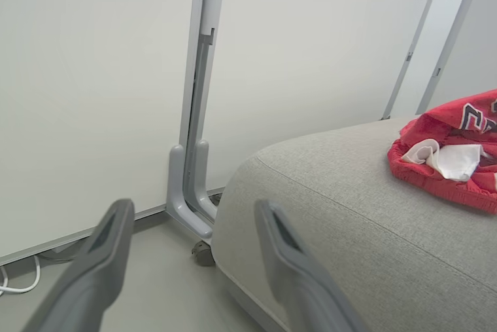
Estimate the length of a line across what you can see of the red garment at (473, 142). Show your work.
Actual span ≈ 14.0 cm
Edge pixels: (462, 99), (493, 213)
Span in pixels = √((493 − 462)² + (213 − 99)²) = 118 px
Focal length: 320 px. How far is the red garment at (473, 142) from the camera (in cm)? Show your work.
Distance = focal length × actual span ÷ span in pixels = 320 × 14.0 ÷ 118 = 38.0 cm
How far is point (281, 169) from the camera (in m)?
0.50
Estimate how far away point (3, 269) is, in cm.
67.9
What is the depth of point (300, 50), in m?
0.89
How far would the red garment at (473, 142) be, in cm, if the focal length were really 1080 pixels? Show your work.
Distance = focal length × actual span ÷ span in pixels = 1080 × 14.0 ÷ 118 = 128.1 cm
